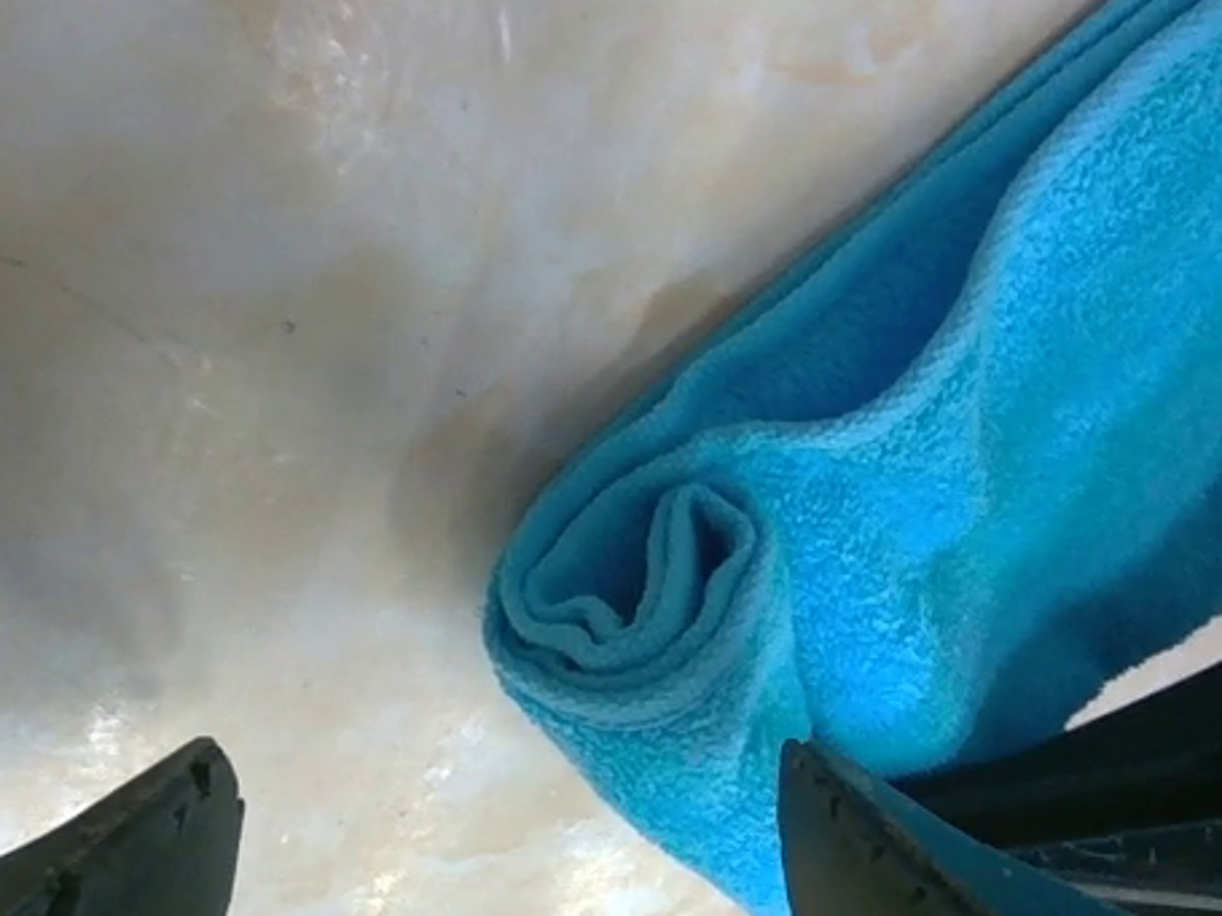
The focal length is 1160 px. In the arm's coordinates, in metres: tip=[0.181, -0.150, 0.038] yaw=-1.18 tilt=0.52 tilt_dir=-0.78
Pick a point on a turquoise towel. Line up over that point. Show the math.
Turquoise towel: pixel (1193, 283)
Going straight down, the gripper lands at: (405, 634)
Gap right in the image ≈ 0.126 m
Gap up in the image ≈ 0.038 m
Image right, in the arm's axes = (cos(yaw), sin(yaw)) = (cos(-1.18), sin(-1.18)) = (0.381, -0.925)
Image up, in the arm's axes = (-sin(yaw), cos(yaw)) = (0.925, 0.381)
Move = gap right × image right + gap up × image up = 0.126 × (0.381, -0.925) + 0.038 × (0.925, 0.381) = (0.083, -0.102) m
New position = tip + move = (0.181, -0.150) + (0.083, -0.102) = (0.264, -0.252) m
Length of the move = √(0.083² + (-0.102)²) = 0.132 m
Already lined up (within 0.02 m)? 0.132 ≥ 0.02, so no
